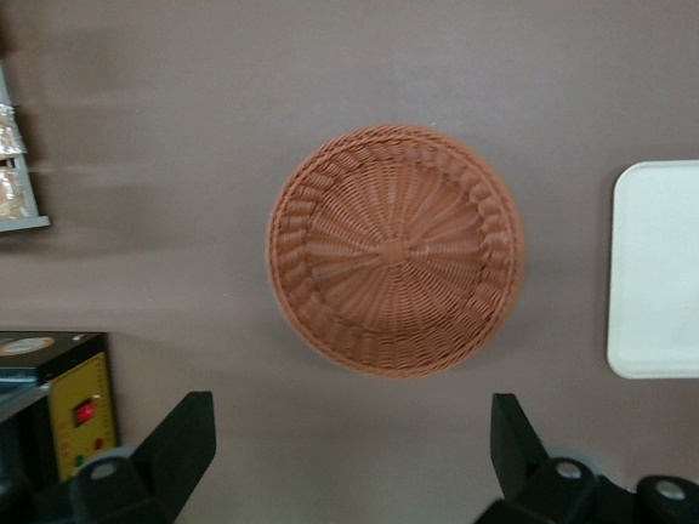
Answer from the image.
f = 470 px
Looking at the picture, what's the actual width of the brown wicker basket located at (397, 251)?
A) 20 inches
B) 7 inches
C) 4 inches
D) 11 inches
D
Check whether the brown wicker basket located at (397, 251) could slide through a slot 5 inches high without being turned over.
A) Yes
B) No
A
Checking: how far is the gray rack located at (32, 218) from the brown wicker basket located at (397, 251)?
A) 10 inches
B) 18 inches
B
